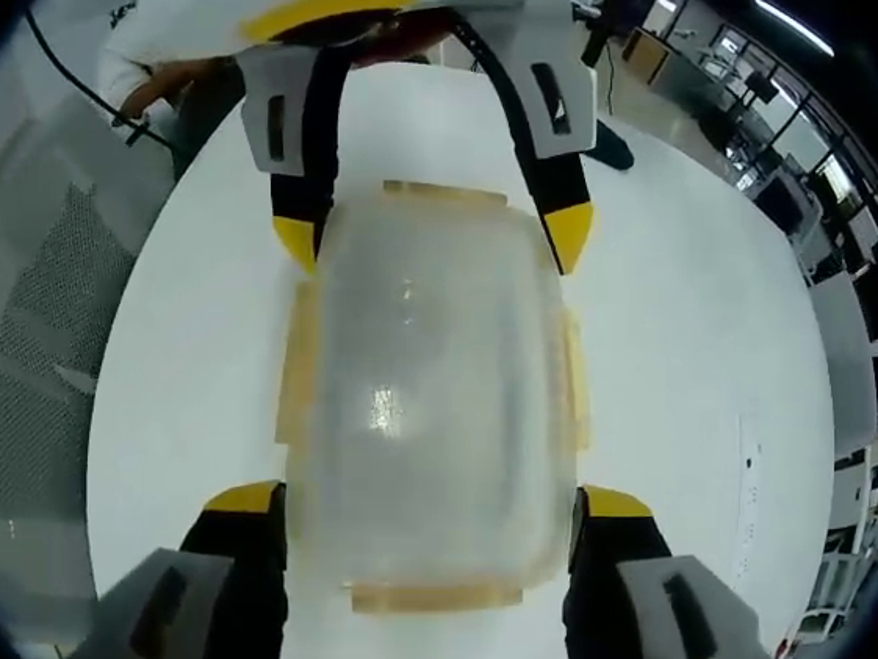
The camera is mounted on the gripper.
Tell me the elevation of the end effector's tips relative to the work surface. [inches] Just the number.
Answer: 2.0
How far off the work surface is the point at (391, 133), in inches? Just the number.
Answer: 0.0
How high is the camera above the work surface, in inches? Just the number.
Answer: 7.4
